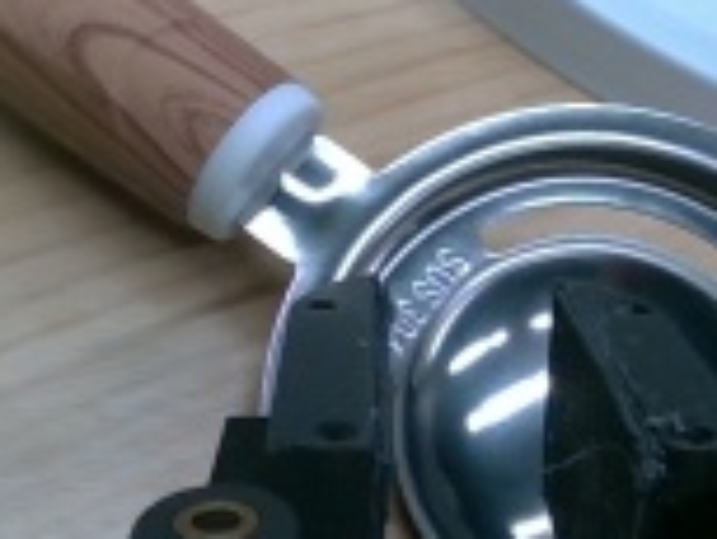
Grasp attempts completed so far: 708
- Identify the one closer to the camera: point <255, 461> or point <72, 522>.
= point <255, 461>
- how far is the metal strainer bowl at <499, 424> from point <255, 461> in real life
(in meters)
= 0.034
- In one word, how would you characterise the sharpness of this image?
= Blurry
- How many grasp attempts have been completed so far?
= A total of 708 grasp attempts have been completed so far.
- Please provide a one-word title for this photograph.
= Utensil
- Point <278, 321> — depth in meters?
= 0.117
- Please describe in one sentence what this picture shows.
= A shiny metal utensil with a round, shallow bowl and a wood-patterned handle lies on a light wood-grain surface, with dark gripper fingers in the foreground.
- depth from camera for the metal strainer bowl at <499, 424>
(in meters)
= 0.104
